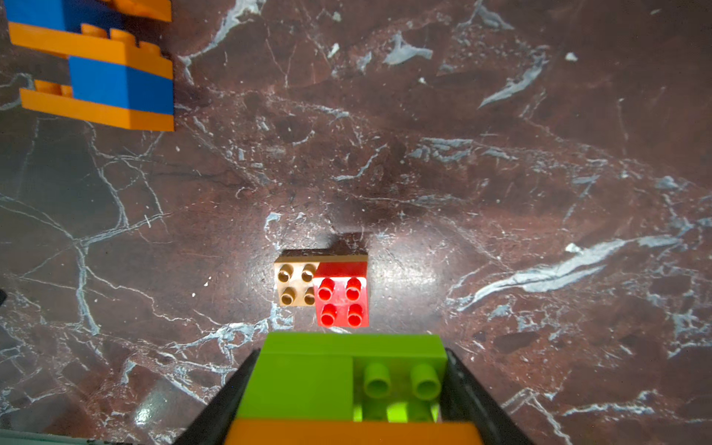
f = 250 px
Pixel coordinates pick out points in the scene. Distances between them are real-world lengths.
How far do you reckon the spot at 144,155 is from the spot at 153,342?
5.8 inches
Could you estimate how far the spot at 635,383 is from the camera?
6.8 inches
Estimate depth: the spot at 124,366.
8.8 inches
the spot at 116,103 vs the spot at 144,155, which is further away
the spot at 144,155
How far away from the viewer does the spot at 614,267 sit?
6.1 inches
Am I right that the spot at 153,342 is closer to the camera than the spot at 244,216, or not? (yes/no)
no
